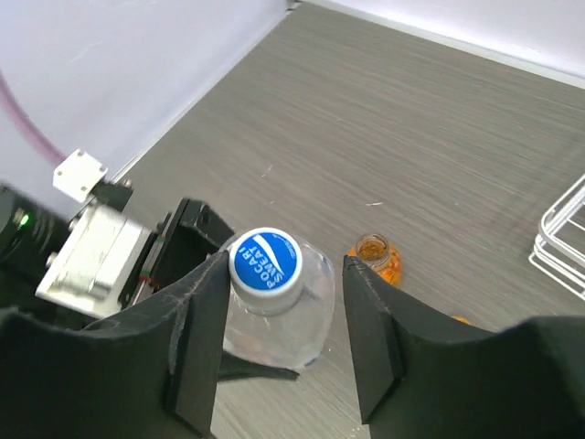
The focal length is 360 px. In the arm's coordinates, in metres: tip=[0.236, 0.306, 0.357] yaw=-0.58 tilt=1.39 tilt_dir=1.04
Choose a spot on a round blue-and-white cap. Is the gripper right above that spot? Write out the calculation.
Round blue-and-white cap: at (265, 256)
Where the gripper would land: (287, 262)
Error right in the picture ≈ -0.003 m
Error up in the picture ≈ -0.004 m
Picture right, in the arm's axes = (cos(yaw), sin(yaw)) = (cos(-0.58), sin(-0.58)) = (0.836, -0.548)
Picture up, in the arm's axes = (-sin(yaw), cos(yaw)) = (0.548, 0.836)
Move = error right × picture right + error up × picture up = -0.003 × (0.836, -0.548) + (-0.004) × (0.548, 0.836) = (-0.005, -0.002) m
New position = tip + move = (0.236, 0.306) + (-0.005, -0.002) = (0.231, 0.304) m
Distance to move = √((-0.005)² + (-0.002)²) = 0.005 m
Lined up (within 0.02 m)? 0.005 < 0.02, so yes
